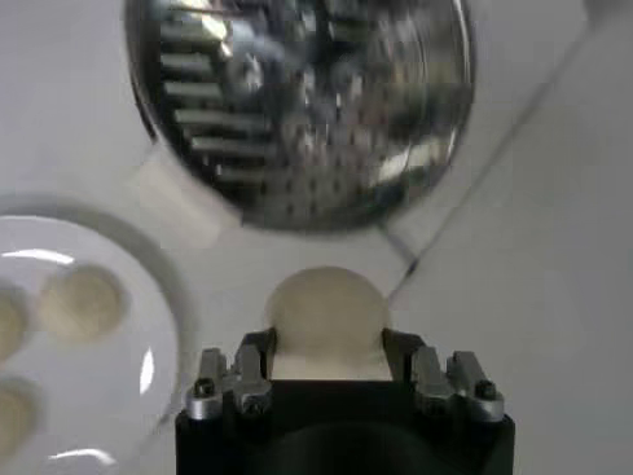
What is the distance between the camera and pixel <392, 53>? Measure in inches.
approximately 15.7 inches
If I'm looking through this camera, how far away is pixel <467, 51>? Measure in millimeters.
approximately 376 millimeters
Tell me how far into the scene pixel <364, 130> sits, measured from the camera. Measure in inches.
approximately 16.1 inches
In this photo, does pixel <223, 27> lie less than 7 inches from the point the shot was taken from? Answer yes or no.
no
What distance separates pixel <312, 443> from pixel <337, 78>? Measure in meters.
approximately 0.347 meters
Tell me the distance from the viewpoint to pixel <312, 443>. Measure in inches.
approximately 5.0 inches
